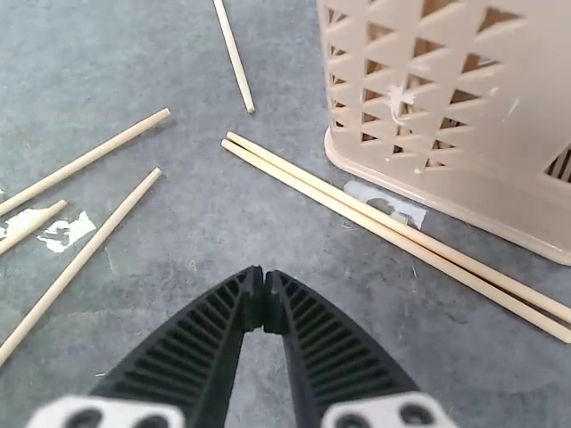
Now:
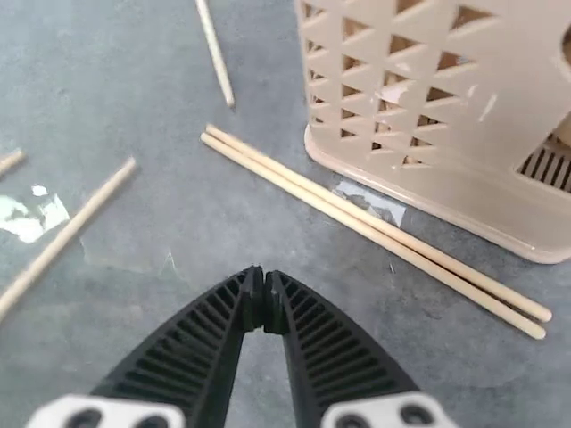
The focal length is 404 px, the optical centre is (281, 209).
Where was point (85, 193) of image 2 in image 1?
[110, 199]
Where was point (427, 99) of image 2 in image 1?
[451, 101]
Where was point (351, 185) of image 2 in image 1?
[372, 188]
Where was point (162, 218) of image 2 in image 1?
[185, 223]
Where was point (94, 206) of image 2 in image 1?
[118, 211]
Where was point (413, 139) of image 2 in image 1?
[436, 142]
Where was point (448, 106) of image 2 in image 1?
[472, 108]
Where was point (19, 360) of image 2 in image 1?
[47, 363]
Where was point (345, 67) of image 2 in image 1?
[368, 71]
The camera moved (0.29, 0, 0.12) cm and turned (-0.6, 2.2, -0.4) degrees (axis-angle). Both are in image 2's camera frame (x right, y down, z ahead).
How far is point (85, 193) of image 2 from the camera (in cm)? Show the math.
Same point in image 1: (110, 199)
Lens distortion: small
Corrected for the turn = (110, 199) rotated by (0.6, -2.2, 0.4) degrees = (91, 193)
Shift in x = 91 − 85 = 6 px, too small to triangulate
Depth by eye ≈ 22.7 cm
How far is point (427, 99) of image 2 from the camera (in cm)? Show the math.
Same point in image 1: (451, 101)
Lens distortion: small
Corrected for the turn = (451, 101) rotated by (0.6, -2.2, 0.4) degrees = (434, 99)
Shift in x = 434 − 427 = 7 px, too small to triangulate
Depth by eye ≈ 13.7 cm
